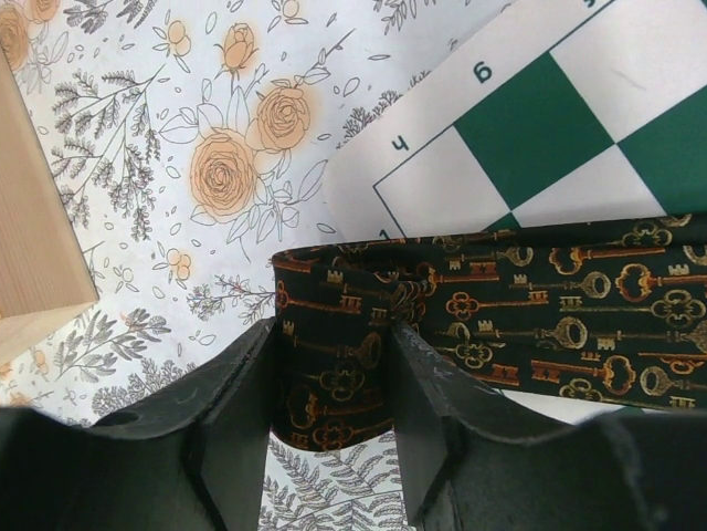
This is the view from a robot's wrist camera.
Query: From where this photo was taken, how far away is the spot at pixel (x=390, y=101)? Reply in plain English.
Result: Approximately 18.1 centimetres.
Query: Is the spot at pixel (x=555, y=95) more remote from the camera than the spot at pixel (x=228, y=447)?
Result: Yes
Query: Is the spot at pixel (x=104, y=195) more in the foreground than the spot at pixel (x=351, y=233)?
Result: No
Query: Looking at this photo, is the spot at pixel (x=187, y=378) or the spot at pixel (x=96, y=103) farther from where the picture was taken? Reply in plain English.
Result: That would be the spot at pixel (x=96, y=103).
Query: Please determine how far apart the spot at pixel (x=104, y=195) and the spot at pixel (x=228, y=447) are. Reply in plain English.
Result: Just about 22.3 centimetres.
